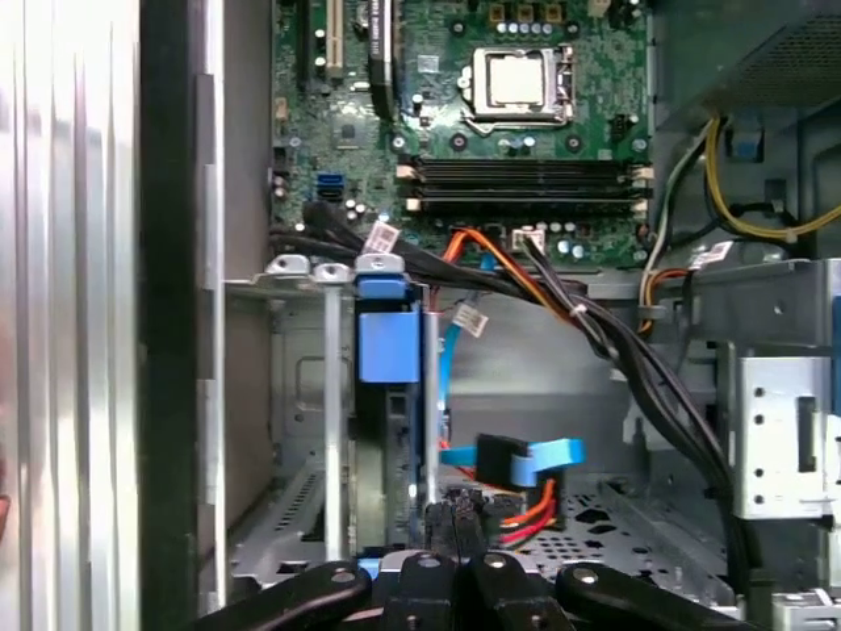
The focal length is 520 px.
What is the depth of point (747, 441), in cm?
19.2
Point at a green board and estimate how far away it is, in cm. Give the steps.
Pixel: (329, 128)
Edges: (273, 126), (647, 126)
Apparent size = 647 - 273 = 374 px
Actual size ~ 24.3 cm
Distance = focal length * actual size / apparent size = 520 * 24.3 / 374 = 33.8 cm
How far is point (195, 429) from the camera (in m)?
0.178
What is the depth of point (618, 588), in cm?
10.6
